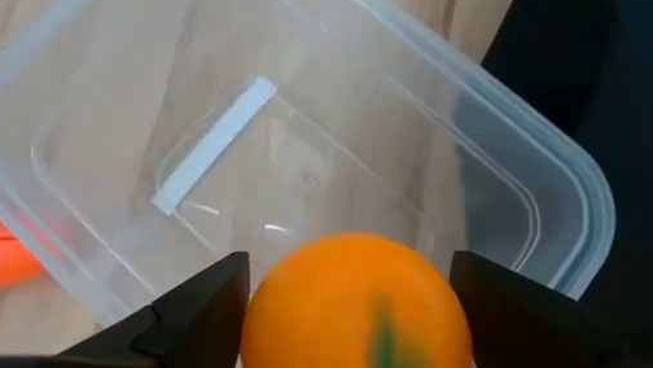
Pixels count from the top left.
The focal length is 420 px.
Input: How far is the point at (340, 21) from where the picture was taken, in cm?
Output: roughly 21.5 cm
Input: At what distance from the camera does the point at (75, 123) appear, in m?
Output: roughly 0.205 m
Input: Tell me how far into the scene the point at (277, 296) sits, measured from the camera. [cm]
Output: roughly 8.0 cm
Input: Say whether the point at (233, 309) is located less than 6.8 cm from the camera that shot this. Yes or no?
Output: no
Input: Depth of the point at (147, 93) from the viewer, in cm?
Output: roughly 20.8 cm
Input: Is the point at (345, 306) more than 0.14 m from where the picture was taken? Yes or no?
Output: no
